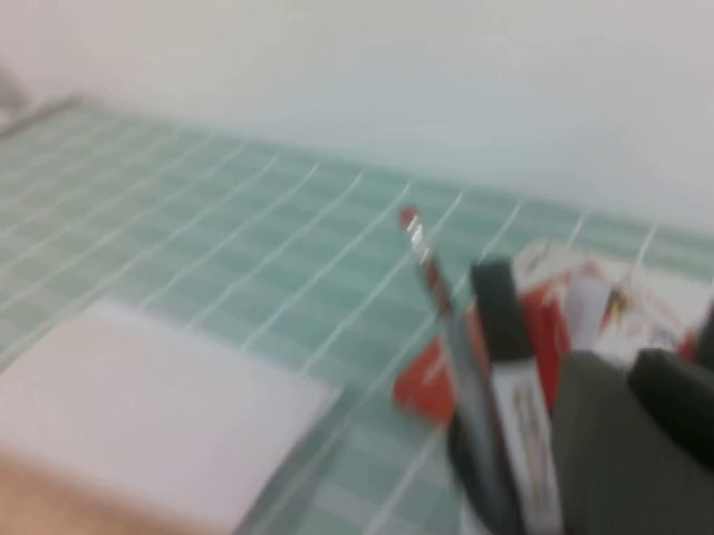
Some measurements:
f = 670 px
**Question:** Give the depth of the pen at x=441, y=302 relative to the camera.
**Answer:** About 26.0 cm.

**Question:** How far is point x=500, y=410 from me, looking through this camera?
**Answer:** About 24.7 cm.

